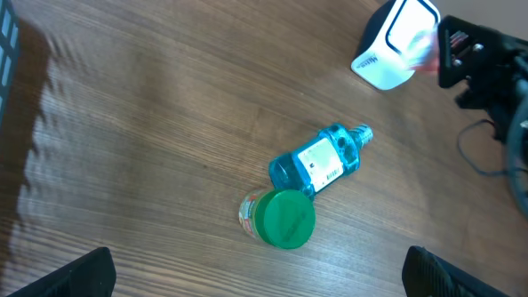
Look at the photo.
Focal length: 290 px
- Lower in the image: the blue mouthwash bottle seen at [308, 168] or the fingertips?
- the fingertips
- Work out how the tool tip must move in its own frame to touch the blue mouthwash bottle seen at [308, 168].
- right: 2.5 inches / down: 4.3 inches / forward: 10.8 inches
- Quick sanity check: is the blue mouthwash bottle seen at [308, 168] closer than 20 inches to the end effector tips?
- yep
